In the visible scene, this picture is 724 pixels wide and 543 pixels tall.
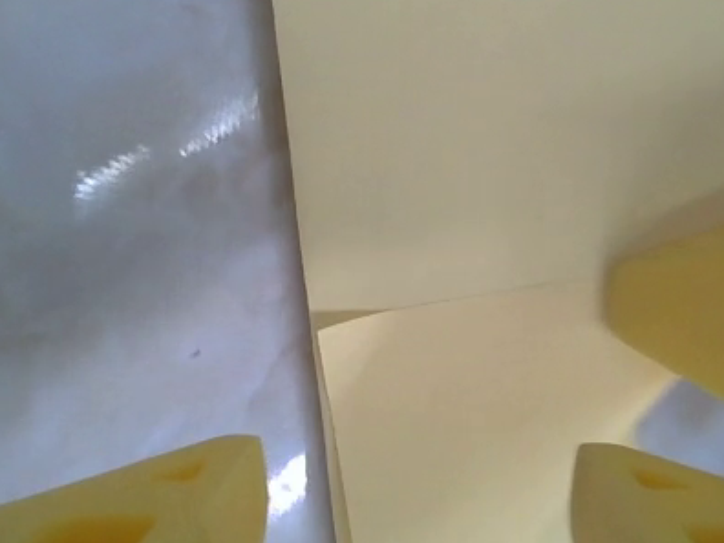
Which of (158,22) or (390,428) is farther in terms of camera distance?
(390,428)

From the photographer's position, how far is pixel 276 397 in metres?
0.152

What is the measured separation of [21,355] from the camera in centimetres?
13.0

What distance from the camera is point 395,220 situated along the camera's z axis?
0.477 feet

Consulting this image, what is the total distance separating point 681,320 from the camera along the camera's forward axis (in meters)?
0.117

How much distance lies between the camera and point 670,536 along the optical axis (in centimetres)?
6.7

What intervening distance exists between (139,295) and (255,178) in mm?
31

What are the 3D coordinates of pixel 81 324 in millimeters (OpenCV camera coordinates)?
(-50, 9, 134)

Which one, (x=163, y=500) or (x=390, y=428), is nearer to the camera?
(x=163, y=500)

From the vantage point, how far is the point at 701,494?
74 mm

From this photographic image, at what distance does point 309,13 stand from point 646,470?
103mm

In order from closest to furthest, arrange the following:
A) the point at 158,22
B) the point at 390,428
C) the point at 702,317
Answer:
the point at 702,317 < the point at 158,22 < the point at 390,428

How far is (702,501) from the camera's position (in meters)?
0.073

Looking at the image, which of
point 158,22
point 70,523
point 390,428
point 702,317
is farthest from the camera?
point 390,428

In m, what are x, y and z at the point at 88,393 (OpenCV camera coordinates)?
(-0.049, 0.022, 0.136)

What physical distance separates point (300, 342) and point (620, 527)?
88 millimetres

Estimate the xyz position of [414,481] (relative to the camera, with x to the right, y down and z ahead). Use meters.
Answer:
(0.012, 0.046, 0.162)

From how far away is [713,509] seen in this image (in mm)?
71

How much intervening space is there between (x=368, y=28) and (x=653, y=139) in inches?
2.46

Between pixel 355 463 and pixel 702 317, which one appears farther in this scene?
pixel 355 463

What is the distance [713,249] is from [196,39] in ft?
0.330

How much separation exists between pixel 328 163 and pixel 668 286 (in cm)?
6.8

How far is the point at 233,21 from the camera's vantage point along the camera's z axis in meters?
0.140
